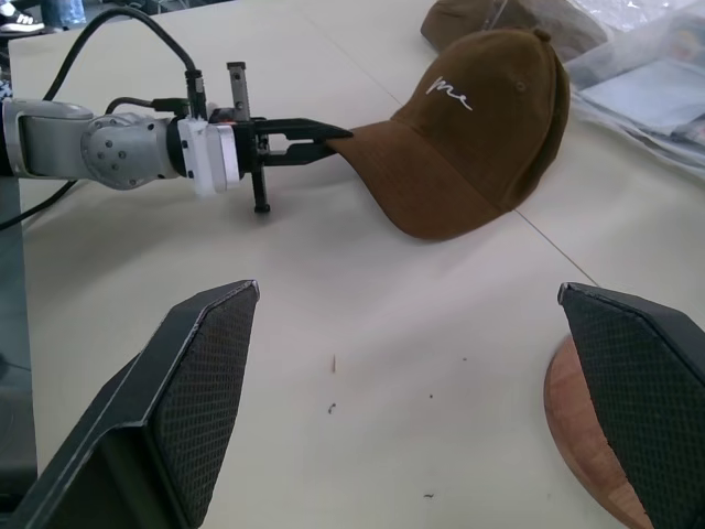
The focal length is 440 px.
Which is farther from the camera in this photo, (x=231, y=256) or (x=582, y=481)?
(x=231, y=256)

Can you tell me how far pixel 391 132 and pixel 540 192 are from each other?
0.514 feet

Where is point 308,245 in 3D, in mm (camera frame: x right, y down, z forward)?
(-32, -16, 366)

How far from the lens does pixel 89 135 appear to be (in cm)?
31.5

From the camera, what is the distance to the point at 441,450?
261mm

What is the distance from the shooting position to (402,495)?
245 mm

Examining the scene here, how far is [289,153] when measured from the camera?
0.362m

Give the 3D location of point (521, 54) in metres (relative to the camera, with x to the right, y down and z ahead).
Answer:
(0.155, -0.187, 0.384)

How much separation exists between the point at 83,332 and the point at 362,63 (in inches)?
18.33

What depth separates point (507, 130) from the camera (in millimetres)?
390

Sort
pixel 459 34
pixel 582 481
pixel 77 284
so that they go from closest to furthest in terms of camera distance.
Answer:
pixel 582 481 → pixel 77 284 → pixel 459 34

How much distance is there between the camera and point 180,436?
6.3 centimetres

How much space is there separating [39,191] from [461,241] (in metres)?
0.387

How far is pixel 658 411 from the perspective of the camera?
68mm

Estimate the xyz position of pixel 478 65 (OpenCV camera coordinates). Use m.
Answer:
(0.117, -0.178, 0.386)

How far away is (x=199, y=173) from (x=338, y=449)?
0.212 meters

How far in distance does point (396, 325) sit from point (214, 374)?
251 mm

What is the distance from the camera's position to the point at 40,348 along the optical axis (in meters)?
0.300

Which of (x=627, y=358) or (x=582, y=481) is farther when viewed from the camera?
(x=582, y=481)

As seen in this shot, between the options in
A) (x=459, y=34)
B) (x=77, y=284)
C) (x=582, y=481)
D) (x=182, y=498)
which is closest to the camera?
(x=182, y=498)

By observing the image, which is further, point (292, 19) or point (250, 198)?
point (292, 19)

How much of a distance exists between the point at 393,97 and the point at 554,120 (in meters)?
0.190

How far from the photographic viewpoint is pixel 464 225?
37.9 cm
